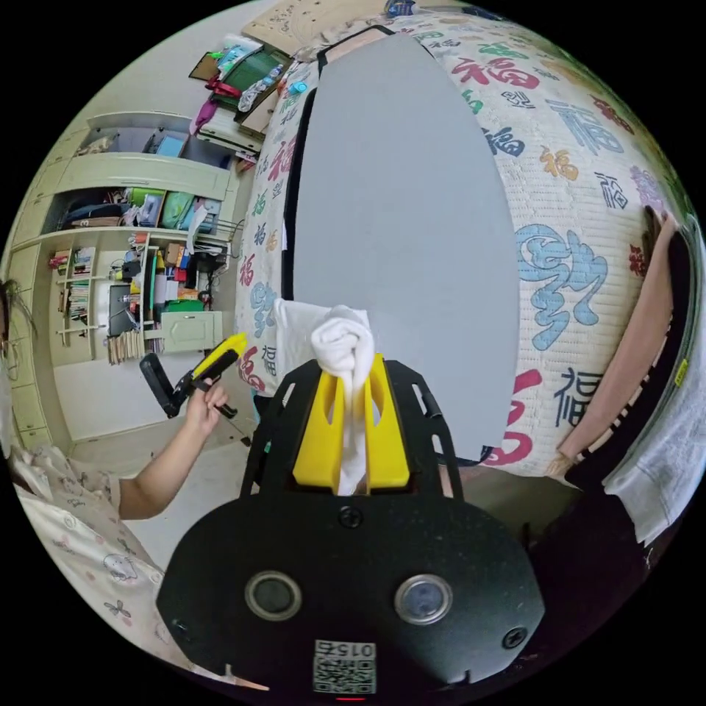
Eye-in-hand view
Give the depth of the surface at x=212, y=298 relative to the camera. 95.1 in
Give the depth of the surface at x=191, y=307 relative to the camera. 79.1 in
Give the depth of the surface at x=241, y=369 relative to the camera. 29.6 in
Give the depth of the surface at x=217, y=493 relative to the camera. 53.2 in
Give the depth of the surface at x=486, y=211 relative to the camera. 9.3 in
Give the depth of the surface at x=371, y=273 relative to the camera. 14.3 in
